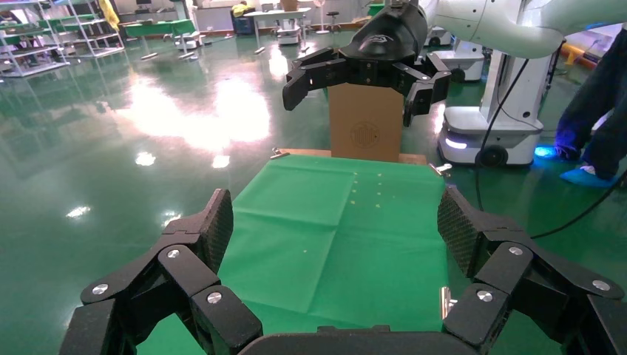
(1) Depth of the surface at (x=526, y=32) from the viewer (m)? Round it. Number only.
Solution: 0.5
(2) Estimate the real-world distance between the surface at (x=526, y=32) and the surface at (x=103, y=137). [m] Round it. Number only.
Solution: 3.7
(3) How much farther into the scene does the surface at (x=157, y=112) lie than the surface at (x=52, y=312) (m)? Round it. Number only.
Solution: 2.1
(4) Relative to the surface at (x=279, y=162), how far back does the surface at (x=103, y=137) sit (m)? Round it. Number only.
Solution: 2.1
(5) How far is the surface at (x=72, y=173) from where the picture was taken (m)? Round it. Number only.
Solution: 2.7
(6) The surface at (x=515, y=38) is how far from the camera (m)? Round it. Number only.
Solution: 0.5
(7) I want to know how far the surface at (x=279, y=162) is from the surface at (x=72, y=173). [m] Round it. Number only.
Solution: 2.5
